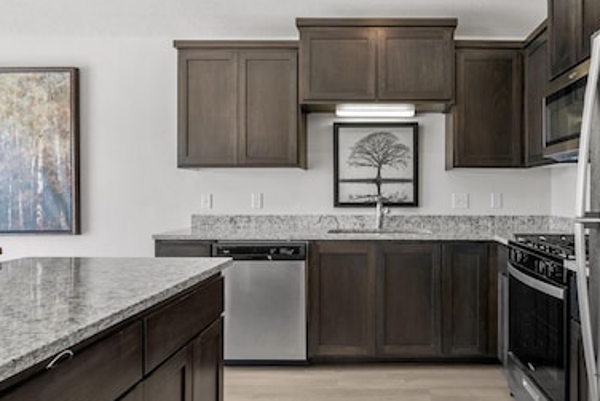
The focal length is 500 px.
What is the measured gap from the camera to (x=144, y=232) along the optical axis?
4.60m

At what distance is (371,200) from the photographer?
14.0ft

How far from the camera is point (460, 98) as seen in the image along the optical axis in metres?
3.81

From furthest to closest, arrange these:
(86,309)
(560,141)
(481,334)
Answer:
(481,334) > (560,141) > (86,309)

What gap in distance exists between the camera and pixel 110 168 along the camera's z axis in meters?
4.62

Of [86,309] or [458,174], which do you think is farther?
[458,174]

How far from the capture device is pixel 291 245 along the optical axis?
366 cm

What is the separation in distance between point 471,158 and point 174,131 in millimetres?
2523

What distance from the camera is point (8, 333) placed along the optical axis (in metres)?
1.17

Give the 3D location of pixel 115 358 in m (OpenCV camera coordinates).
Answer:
(-0.46, 0.40, 1.39)

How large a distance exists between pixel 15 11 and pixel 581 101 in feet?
13.3

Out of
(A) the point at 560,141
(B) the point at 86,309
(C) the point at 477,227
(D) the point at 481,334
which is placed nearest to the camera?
(B) the point at 86,309

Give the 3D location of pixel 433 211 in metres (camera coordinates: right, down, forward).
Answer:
(1.15, 0.09, 4.21)

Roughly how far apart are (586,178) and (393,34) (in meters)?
2.73

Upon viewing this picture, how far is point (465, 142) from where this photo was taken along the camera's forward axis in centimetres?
382

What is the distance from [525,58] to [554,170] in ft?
3.20

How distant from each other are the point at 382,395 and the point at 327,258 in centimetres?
103

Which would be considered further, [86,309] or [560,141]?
[560,141]

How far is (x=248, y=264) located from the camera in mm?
3696

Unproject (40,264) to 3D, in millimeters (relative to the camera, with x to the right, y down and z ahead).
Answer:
(-991, 246, 2159)

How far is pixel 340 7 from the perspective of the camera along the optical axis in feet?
11.8

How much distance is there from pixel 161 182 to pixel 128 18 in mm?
1337
